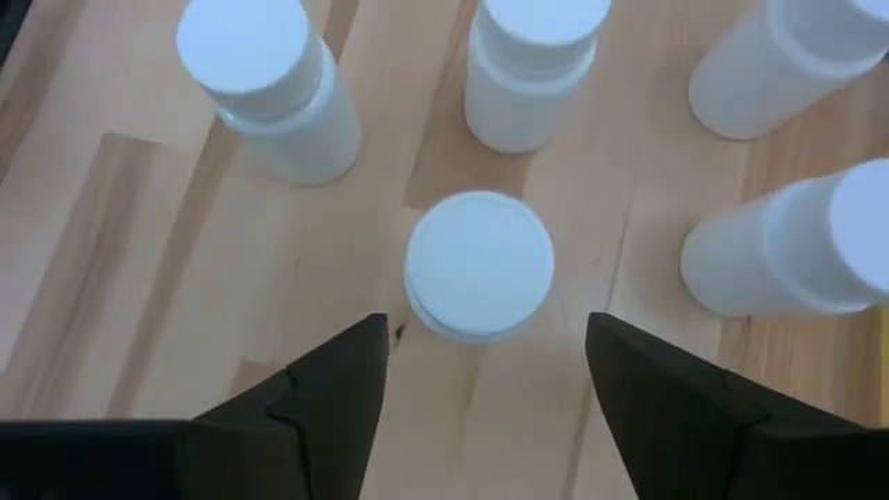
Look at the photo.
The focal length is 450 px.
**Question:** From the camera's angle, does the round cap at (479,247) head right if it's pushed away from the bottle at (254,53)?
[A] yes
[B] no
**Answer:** [A]

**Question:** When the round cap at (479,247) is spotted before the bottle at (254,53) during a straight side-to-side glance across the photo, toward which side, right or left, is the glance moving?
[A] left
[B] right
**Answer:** [A]

